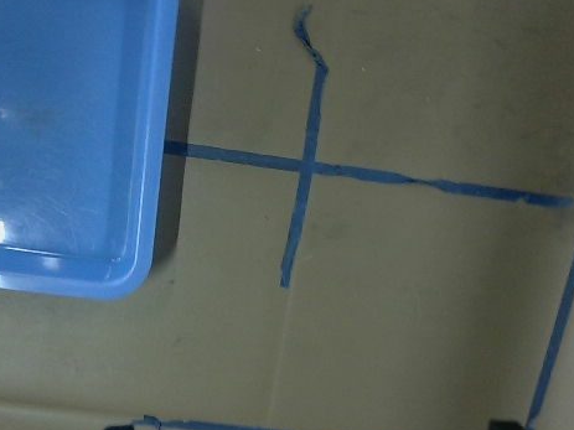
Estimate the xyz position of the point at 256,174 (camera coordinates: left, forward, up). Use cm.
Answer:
(2.5, 45.6, 3.2)

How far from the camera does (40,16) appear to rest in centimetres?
42.1

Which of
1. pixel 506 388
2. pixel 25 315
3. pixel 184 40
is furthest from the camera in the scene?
pixel 506 388

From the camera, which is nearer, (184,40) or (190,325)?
(184,40)

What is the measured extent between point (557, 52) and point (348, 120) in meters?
0.17

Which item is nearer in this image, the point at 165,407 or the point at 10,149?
the point at 10,149

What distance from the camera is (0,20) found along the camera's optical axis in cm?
42.0

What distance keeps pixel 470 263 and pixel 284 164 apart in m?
0.18

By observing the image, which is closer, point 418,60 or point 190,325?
point 418,60

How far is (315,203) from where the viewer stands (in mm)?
464

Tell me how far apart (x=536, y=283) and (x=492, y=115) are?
14.7 cm

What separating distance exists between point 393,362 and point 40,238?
311 mm

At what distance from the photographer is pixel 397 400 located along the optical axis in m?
0.51

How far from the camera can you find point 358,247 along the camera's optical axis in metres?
0.47

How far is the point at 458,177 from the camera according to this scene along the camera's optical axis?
1.534 ft

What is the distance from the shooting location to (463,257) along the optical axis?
1.580ft

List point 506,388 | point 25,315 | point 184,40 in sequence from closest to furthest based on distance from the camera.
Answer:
point 184,40 < point 25,315 < point 506,388

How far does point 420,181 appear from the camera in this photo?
466mm

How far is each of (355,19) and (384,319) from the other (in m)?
0.24

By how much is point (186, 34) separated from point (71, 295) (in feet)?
0.71

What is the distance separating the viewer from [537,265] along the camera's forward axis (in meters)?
0.49

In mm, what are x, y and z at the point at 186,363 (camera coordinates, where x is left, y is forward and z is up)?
(85, 484, -126)

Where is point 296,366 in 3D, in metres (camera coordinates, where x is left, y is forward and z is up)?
(-0.008, 0.492, -0.130)
